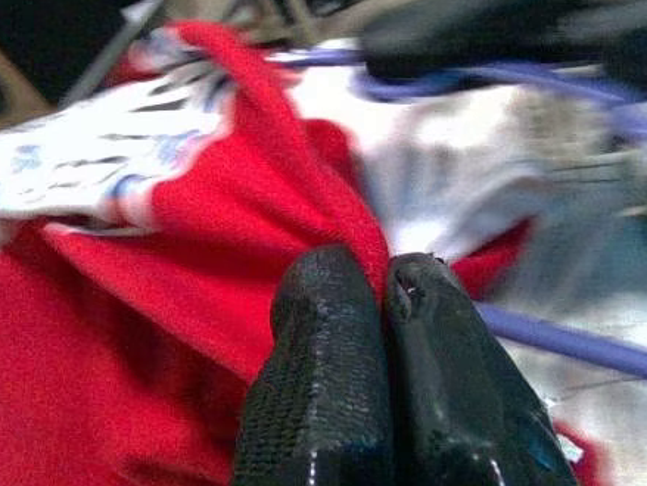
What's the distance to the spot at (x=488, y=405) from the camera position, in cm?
Roughly 6.1 centimeters from the viewpoint.
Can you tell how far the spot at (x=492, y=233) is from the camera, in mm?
242 millimeters, roughly.
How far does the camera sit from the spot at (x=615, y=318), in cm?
Maybe 24.3 centimeters.
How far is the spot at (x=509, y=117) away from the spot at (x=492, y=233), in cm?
Estimated: 6.2 centimeters.
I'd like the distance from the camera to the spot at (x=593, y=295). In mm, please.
About 252 millimeters from the camera.
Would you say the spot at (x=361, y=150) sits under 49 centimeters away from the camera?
Yes
